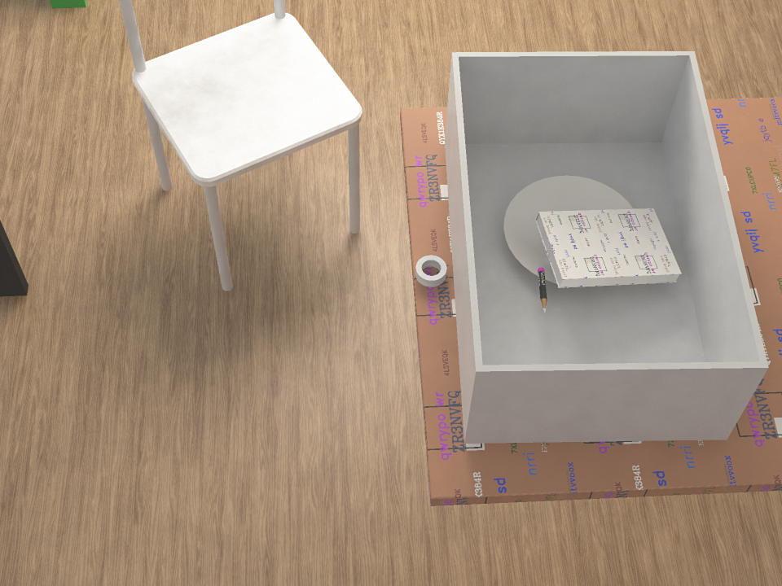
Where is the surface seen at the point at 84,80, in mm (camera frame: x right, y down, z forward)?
(-902, -624, 3432)

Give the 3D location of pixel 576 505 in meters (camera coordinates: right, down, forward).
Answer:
(0.432, 0.497, 2.719)

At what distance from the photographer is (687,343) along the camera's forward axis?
6.114 feet

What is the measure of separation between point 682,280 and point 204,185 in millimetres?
1189

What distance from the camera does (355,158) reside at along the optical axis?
288.2 centimetres

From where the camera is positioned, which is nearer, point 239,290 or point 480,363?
point 480,363

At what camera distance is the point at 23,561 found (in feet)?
8.60

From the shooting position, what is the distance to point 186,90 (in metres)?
2.80

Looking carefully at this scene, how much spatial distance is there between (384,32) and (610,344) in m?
1.96

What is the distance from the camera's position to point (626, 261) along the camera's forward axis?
187.5 centimetres

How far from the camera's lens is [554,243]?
187.0 centimetres

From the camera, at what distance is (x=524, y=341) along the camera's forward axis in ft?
6.10

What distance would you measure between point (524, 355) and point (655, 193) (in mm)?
413

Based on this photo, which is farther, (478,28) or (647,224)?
(478,28)

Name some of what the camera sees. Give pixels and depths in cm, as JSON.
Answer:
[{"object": "pencil", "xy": [542, 286], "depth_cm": 187.0}]

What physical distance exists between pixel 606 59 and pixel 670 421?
0.61 meters

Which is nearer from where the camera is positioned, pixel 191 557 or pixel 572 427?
pixel 572 427

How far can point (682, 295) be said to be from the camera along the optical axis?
1.91 meters
